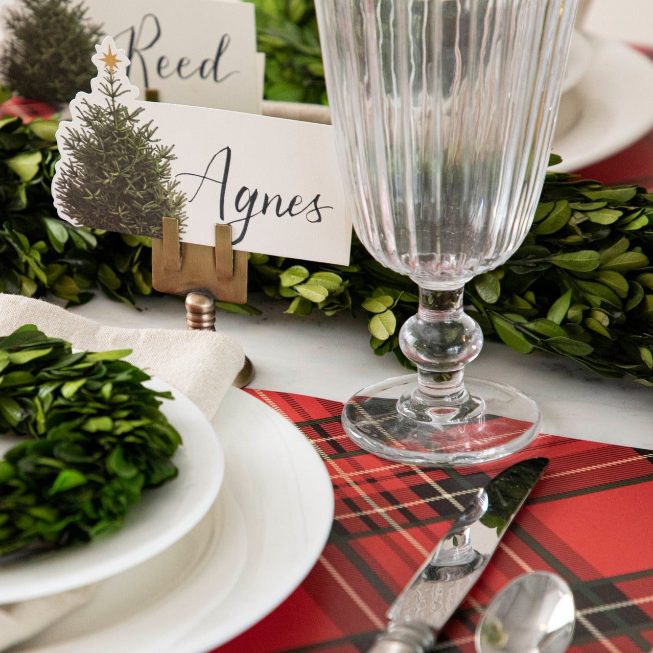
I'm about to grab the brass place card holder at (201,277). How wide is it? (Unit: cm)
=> It measures about 3.5 centimeters.
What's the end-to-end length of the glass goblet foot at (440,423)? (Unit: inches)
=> 2.8 inches.
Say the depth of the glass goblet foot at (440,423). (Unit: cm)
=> 43.7 centimeters or so.
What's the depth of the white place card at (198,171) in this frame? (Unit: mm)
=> Looks like 446 millimeters.
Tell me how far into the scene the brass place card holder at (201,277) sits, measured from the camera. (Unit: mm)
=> 461 millimeters from the camera.
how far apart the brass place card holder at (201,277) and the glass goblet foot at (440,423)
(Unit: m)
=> Roughly 0.104 meters.
